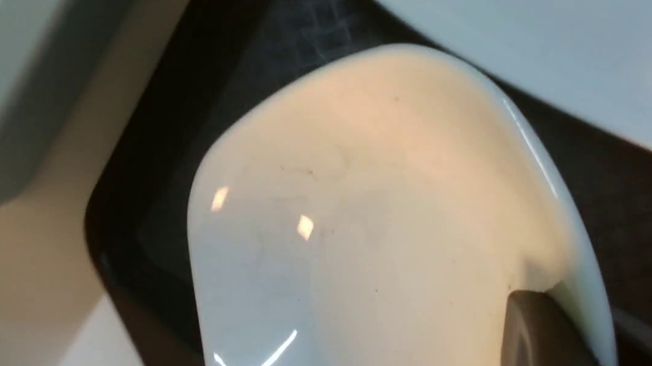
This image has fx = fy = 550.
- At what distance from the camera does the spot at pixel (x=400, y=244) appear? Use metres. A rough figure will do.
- 0.15 m
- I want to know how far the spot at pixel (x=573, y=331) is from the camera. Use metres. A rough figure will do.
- 0.10 m
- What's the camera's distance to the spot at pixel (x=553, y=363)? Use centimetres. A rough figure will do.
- 9 cm
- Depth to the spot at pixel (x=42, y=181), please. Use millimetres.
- 223 mm
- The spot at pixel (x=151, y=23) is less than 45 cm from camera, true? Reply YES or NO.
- YES
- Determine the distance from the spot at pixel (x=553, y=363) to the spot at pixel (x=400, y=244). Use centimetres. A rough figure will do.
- 7 cm
